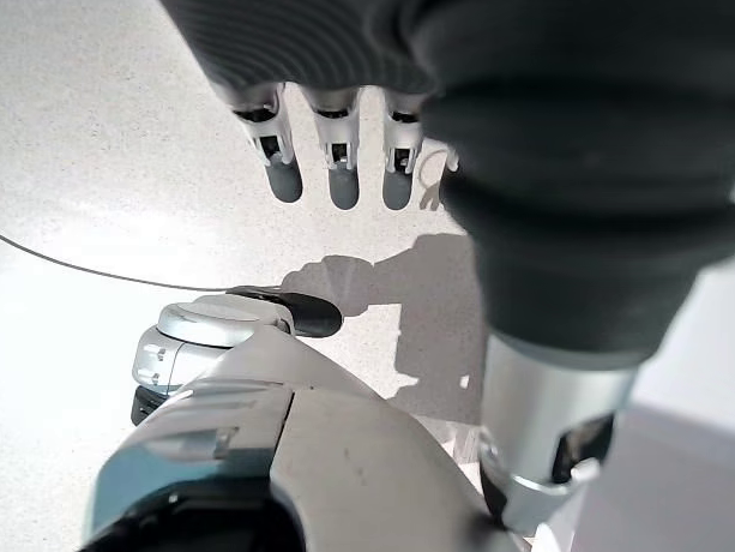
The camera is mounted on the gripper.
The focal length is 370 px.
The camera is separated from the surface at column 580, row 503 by 0.558 meters.
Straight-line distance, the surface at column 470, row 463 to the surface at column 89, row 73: 0.953 meters.
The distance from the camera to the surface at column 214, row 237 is 0.623 meters.
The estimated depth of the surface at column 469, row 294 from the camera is 0.726 meters.
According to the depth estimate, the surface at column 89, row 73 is 0.591 meters from the camera.
